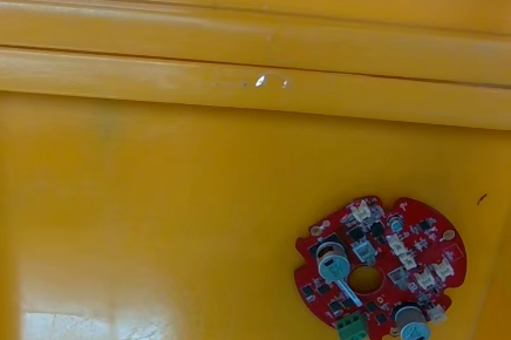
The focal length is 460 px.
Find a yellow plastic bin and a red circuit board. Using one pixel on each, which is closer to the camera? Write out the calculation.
Yellow plastic bin: pixel (144, 94), depth ~ 17.2 cm
Red circuit board: pixel (440, 256), depth ~ 24.6 cm
Comparison: 17.2 < 24.6
Answer: yellow plastic bin
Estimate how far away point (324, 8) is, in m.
0.217
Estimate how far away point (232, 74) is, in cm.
16.7
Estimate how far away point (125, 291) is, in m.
0.267
